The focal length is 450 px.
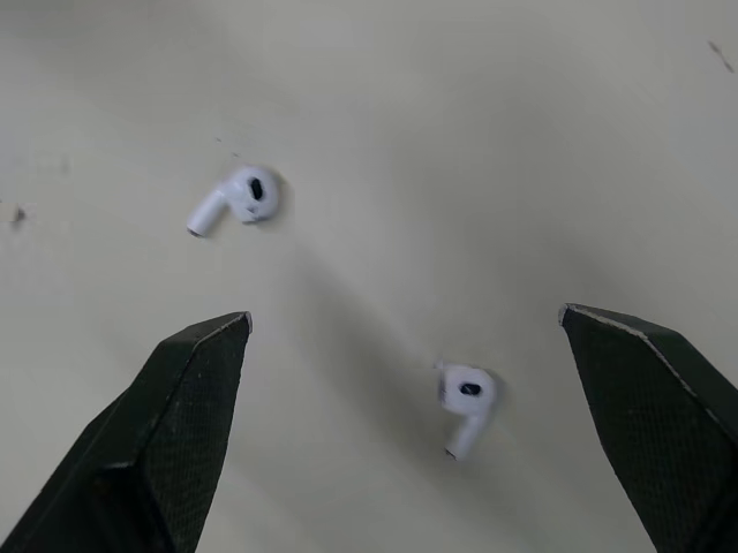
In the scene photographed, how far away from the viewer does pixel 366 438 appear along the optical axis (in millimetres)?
142

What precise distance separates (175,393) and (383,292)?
83 mm

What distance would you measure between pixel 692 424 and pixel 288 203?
0.11m

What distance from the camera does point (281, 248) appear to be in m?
0.14

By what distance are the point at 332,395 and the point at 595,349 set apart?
0.08m

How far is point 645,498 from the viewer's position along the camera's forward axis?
7.1cm

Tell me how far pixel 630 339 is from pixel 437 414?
77 millimetres

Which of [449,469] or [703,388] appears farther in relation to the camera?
[449,469]

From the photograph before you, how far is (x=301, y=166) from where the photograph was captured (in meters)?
0.14

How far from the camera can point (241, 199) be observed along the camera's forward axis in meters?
0.14

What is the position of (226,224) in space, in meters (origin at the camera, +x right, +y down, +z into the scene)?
(-0.044, -0.017, 0.139)

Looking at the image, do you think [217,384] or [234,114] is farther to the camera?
[234,114]

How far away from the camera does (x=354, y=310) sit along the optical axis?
0.14 m

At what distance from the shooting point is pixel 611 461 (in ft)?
0.27

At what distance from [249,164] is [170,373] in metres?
0.09

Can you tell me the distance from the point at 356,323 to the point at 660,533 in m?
0.09

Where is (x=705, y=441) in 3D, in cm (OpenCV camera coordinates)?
(4.5, 2.2, 5.9)

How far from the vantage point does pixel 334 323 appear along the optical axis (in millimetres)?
141

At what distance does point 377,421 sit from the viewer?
0.468ft

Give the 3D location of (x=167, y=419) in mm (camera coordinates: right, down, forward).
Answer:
(-28, 20, 62)

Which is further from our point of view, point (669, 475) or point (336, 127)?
point (336, 127)
